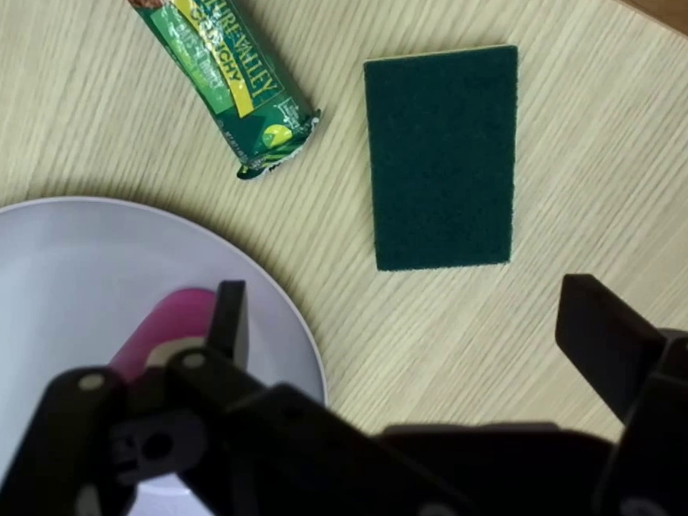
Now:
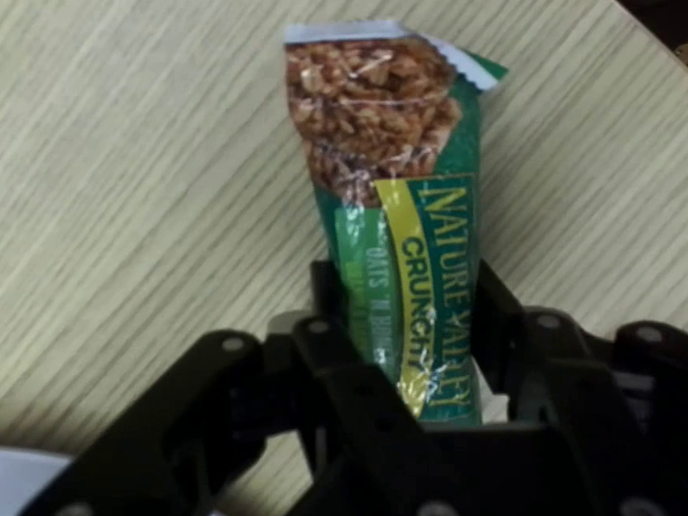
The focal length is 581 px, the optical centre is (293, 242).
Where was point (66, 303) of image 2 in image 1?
[45, 114]
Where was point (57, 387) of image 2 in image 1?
[59, 165]
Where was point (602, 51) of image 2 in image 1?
out of view
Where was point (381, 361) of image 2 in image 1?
[203, 86]
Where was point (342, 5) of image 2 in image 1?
out of view
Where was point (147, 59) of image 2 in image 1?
out of view
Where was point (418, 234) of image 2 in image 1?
[194, 5]
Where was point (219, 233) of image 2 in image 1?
[114, 47]
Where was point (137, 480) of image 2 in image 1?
on the gripper
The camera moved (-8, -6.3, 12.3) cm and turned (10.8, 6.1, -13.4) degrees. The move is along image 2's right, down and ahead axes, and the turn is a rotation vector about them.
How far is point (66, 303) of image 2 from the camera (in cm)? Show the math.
Same point in image 1: (45, 114)
Lens distortion: small
Without the rotation = (45, 114) rotated by (-10.8, -6.1, 13.4) degrees = (3, 159)
Disparity in y = 159 - 303 = -144 px
Pixels from centre = 159 - 242 = -83 px
Depth = (focal length * move down - pixels from centre * move ahead) / disparity = (581 * (-6.3) - (-83) * 12.3) / (-144) = (-3660.3 - (-1020.9)) / (-144) = -2639.4 / (-144) = 18.3 cm
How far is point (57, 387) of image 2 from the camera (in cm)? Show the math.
Same point in image 1: (59, 165)
Lens distortion: small
Without the rotation = (59, 165) rotated by (-10.8, -6.1, 13.4) degrees = (1, 212)
Disparity in y = 212 - 387 = -175 px
Pixels from centre = 212 - 242 = -30 px
Depth = (focal length * move down - pixels from centre * move ahead) / disparity = (581 * (-6.3) - (-30) * 12.3) / (-175) = (-3660.3 - (-369)) / (-175) = -3291.3 / (-175) = 18.8 cm
